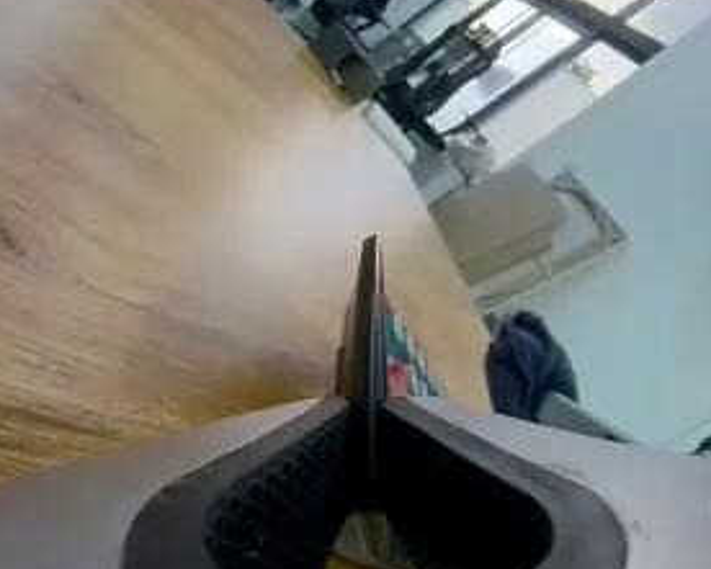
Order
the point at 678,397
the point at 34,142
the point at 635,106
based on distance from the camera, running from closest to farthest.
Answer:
the point at 34,142, the point at 678,397, the point at 635,106

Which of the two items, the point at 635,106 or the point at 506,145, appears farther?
the point at 506,145

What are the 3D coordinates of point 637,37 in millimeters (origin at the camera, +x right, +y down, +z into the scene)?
(2617, -2136, 2621)

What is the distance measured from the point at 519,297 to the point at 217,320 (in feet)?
8.182

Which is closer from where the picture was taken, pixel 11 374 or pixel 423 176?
pixel 11 374

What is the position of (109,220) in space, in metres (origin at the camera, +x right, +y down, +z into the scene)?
(-0.095, -0.022, 0.135)

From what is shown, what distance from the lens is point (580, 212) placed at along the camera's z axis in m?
2.386

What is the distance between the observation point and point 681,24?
2.468 m

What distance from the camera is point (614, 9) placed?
9.544 ft

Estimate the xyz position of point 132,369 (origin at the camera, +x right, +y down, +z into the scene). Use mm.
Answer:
(-71, 30, 118)

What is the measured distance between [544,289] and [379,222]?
7.433 feet

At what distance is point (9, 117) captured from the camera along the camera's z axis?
4.28 inches

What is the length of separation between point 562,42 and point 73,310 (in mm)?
4485

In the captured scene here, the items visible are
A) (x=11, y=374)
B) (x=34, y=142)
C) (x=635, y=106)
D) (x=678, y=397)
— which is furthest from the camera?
(x=635, y=106)

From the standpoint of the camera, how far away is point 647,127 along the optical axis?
224.8 centimetres

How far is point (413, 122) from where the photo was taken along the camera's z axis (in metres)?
2.319

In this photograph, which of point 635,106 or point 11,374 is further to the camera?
point 635,106

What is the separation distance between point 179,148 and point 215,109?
0.074 metres

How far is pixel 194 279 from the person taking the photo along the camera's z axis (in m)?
0.161

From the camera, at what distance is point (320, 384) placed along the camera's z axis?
0.199 metres

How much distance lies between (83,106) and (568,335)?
8.580ft

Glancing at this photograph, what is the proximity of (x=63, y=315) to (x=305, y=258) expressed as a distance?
0.534 feet

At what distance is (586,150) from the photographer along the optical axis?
2.495 meters
